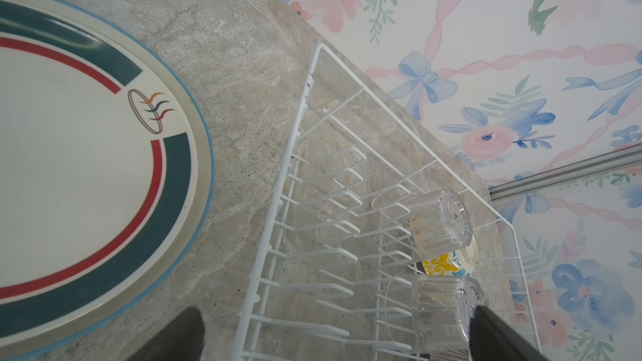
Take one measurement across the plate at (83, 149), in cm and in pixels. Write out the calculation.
Actual span ≈ 19.8 cm
Edge pixels: (82, 10), (82, 333)
Span in the image = 333 − 10 = 323 px
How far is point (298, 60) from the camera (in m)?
0.401
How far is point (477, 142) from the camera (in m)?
0.705
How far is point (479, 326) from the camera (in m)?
0.087
